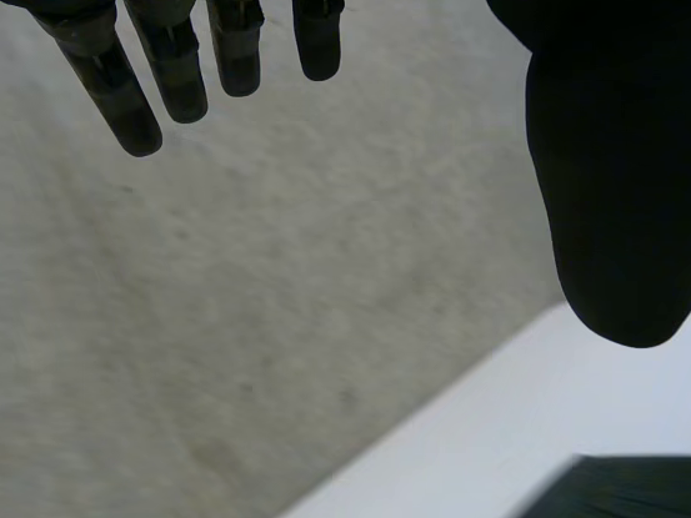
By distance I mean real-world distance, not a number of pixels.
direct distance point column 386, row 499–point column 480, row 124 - 25.5 inches
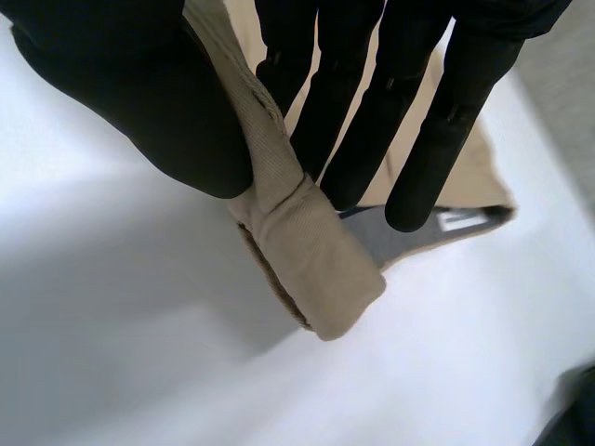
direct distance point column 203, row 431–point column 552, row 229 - 18.1 inches
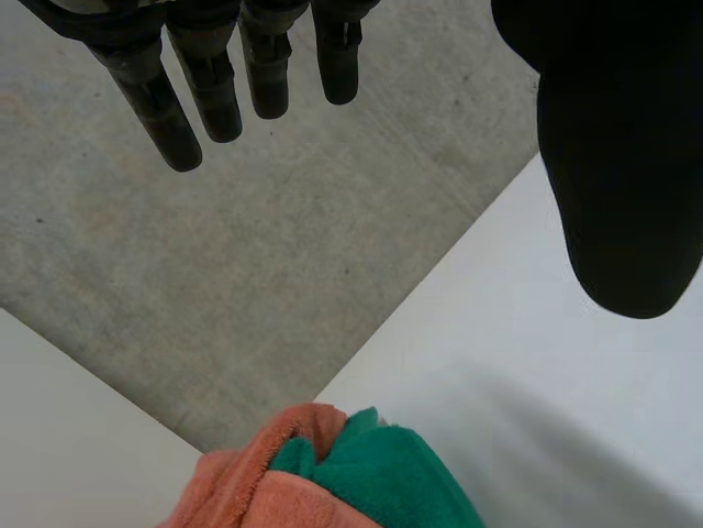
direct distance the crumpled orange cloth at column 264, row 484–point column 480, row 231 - 18.9 inches
